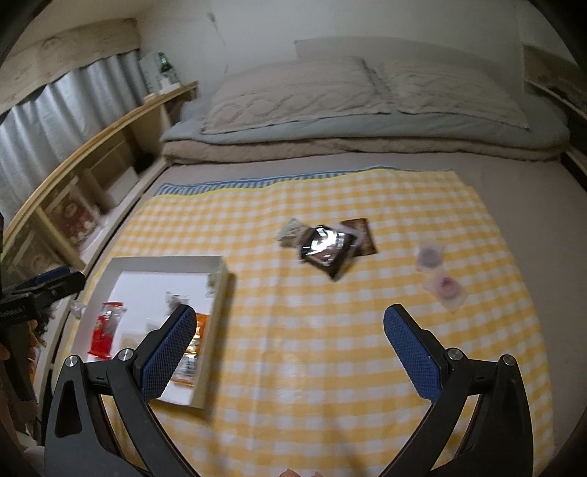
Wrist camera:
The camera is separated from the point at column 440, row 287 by 30.8cm.
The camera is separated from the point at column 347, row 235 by 38.0cm.
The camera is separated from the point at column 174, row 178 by 75.0cm.
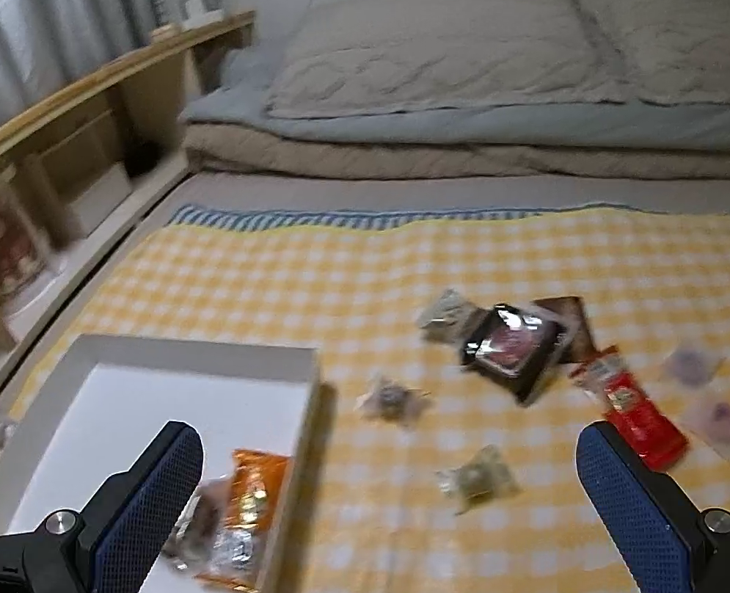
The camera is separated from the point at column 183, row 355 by 46.9cm.
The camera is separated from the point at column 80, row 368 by 47.5cm.
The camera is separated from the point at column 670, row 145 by 62.7cm.
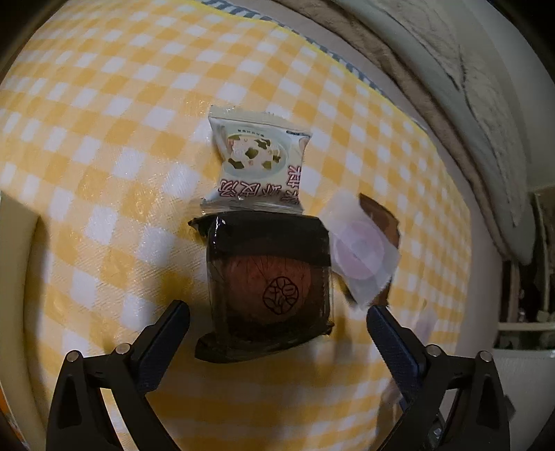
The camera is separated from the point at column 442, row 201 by 17.8cm.
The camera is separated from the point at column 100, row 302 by 6.4cm.
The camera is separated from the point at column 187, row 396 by 7.5cm.
